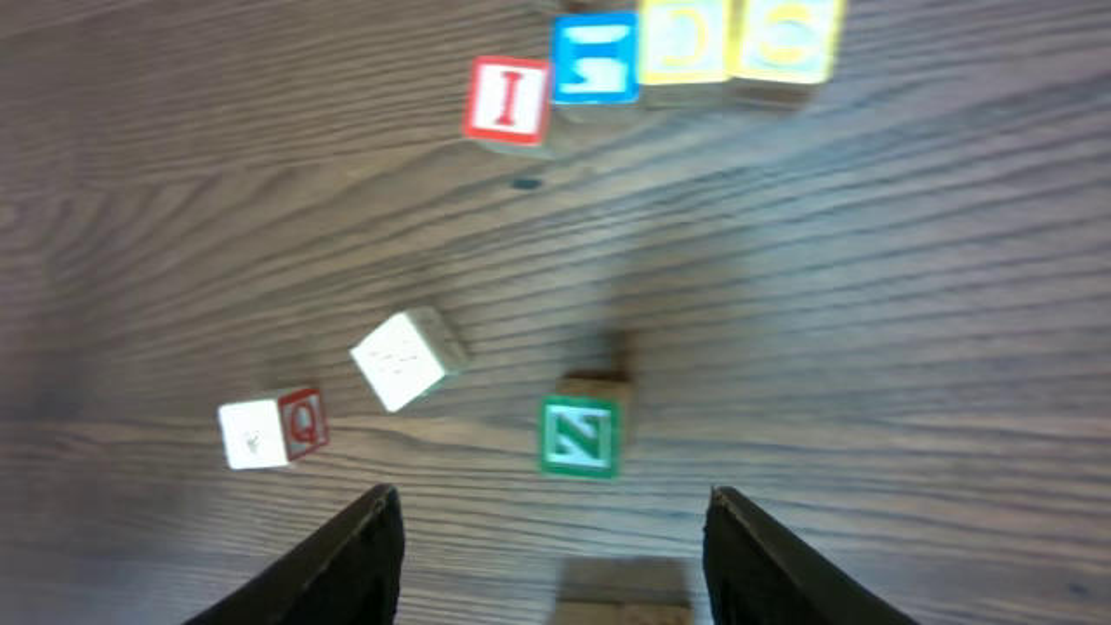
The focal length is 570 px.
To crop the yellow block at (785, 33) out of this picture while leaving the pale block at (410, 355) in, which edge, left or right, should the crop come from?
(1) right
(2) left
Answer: 1
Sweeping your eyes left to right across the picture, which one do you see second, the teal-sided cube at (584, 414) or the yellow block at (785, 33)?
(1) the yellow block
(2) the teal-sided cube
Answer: 1
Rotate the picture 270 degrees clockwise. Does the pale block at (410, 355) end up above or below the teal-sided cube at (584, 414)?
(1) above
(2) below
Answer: 2
